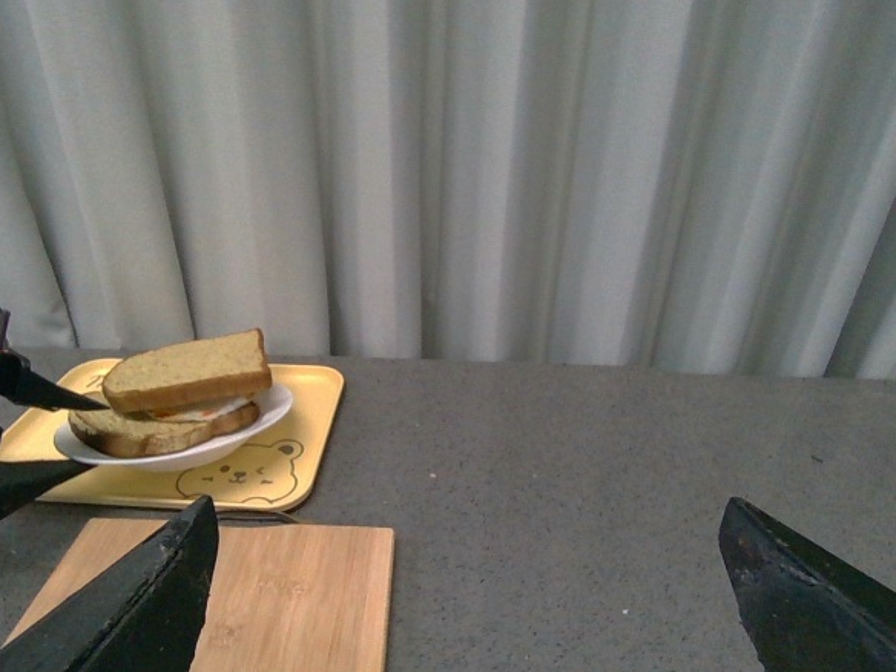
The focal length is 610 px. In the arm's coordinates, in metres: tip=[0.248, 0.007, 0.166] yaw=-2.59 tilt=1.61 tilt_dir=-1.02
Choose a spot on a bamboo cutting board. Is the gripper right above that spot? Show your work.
Bamboo cutting board: pixel (290, 645)
Going straight down, the gripper lands: below the picture
Gap right in the picture ~ -0.087 m
Gap up in the picture ~ 0.177 m
Picture right, in the arm's axes = (cos(yaw), sin(yaw)) = (cos(-2.59), sin(-2.59)) = (-0.852, -0.524)
Picture up, in the arm's axes = (-sin(yaw), cos(yaw)) = (0.524, -0.852)
Move = gap right * picture right + gap up * picture up = -0.087 * (-0.852, -0.524) + 0.177 * (0.524, -0.852) = (0.167, -0.105) m
Goal = tip + move = (0.248, 0.007) + (0.167, -0.105) = (0.415, -0.098) m
Length of the move = sqrt(0.167**2 + (-0.105)**2) = 0.197 m
Lined up (within 0.02 m)? 0.197 >= 0.02, so no
